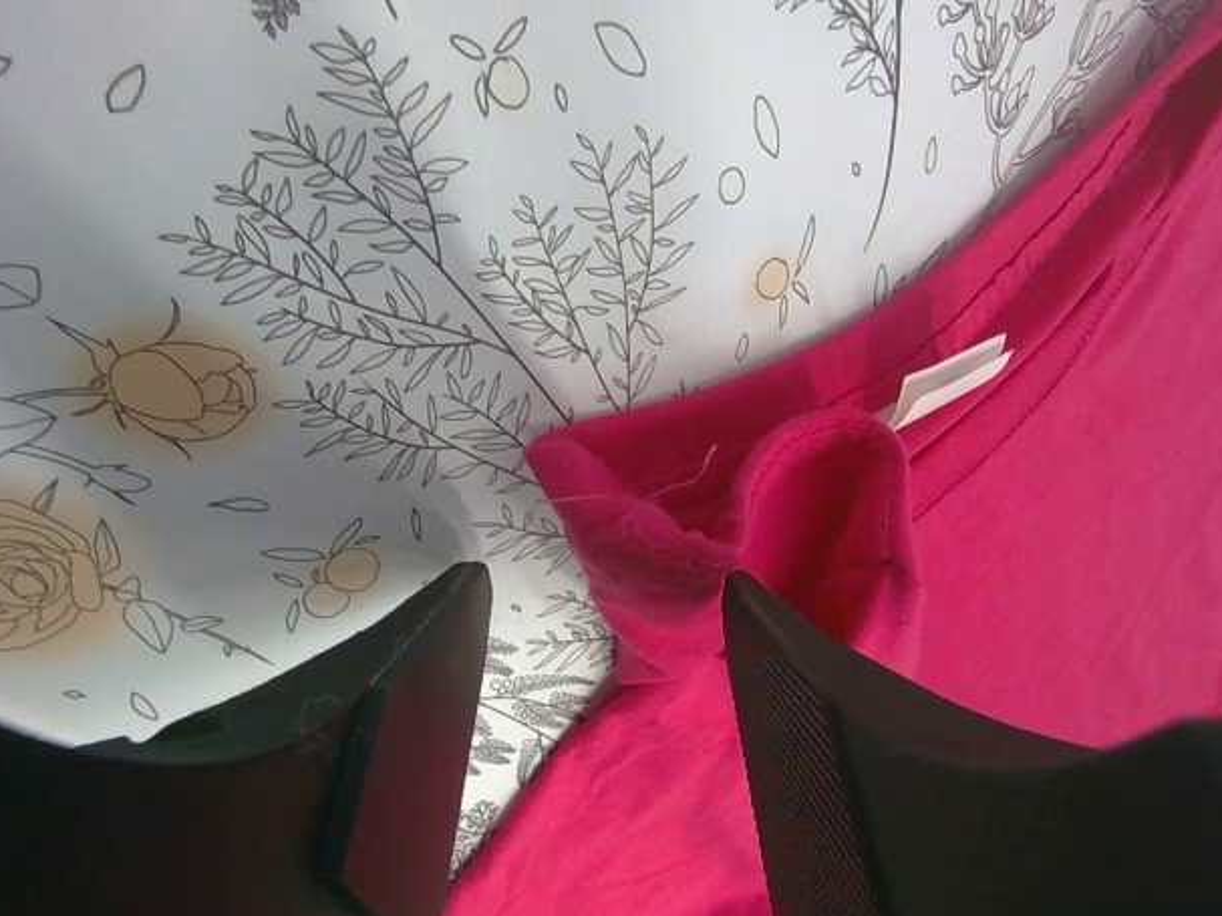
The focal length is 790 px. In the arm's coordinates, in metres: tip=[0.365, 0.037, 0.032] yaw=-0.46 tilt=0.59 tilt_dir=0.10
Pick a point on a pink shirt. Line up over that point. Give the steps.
Pink shirt: pixel (784, 504)
Spot straight below the gripper: (598, 585)
Error right in the picture ~ 0.040 m
Error up in the picture ~ 0.007 m
Picture right, in the arm's axes = (cos(yaw), sin(yaw)) = (cos(-0.46), sin(-0.46)) = (0.896, -0.444)
Picture up, in the arm's axes = (-sin(yaw), cos(yaw)) = (0.444, 0.896)
Move = error right * picture right + error up * picture up = 0.040 * (0.896, -0.444) + 0.007 * (0.444, 0.896) = (0.039, -0.011) m
New position = tip + move = (0.365, 0.037) + (0.039, -0.011) = (0.404, 0.026) m
Length of the move = sqrt(0.039**2 + (-0.011)**2) = 0.041 m
Lined up before the move (within 0.02 m)? 0.041 >= 0.02, so no
